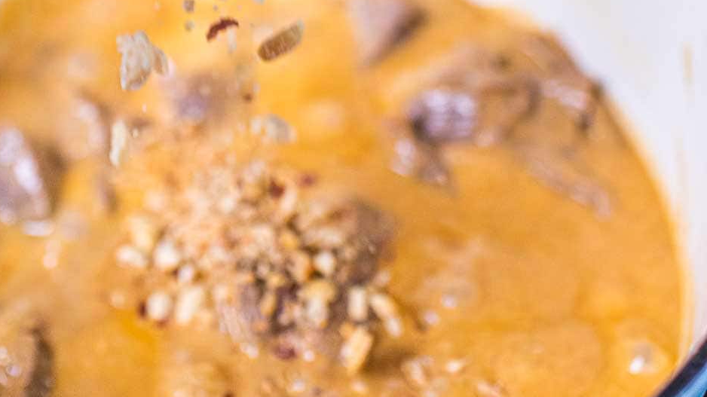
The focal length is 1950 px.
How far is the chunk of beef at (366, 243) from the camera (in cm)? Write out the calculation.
Endpoints: (355, 199), (365, 284)
Actual size: about 2.6 cm
Apparent size = sqrt((365 - 355)^2 + (284 - 199)^2) = 86 px
Distance from the camera = focal length * actual size / apparent size = 1950 * 2.6 / 86 = 59.0 cm
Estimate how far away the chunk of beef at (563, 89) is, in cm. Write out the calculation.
Endpoints: (531, 45), (597, 114)
Actual size: about 3.1 cm
Apparent size = sqrt((597 - 531)^2 + (114 - 45)^2) = 95 px
Distance from the camera = focal length * actual size / apparent size = 1950 * 3.1 / 95 = 63.6 cm
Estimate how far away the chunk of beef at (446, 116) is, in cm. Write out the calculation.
Endpoints: (407, 117), (477, 117)
Actual size: about 2.3 cm
Apparent size = 477 - 407 = 70 px
Distance from the camera = focal length * actual size / apparent size = 1950 * 2.3 / 70 = 64.1 cm
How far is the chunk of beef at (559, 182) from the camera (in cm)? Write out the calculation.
Endpoints: (515, 147), (611, 206)
Actual size: about 3.6 cm
Apparent size = sqrt((611 - 515)^2 + (206 - 147)^2) = 113 px
Distance from the camera = focal length * actual size / apparent size = 1950 * 3.6 / 113 = 62.1 cm
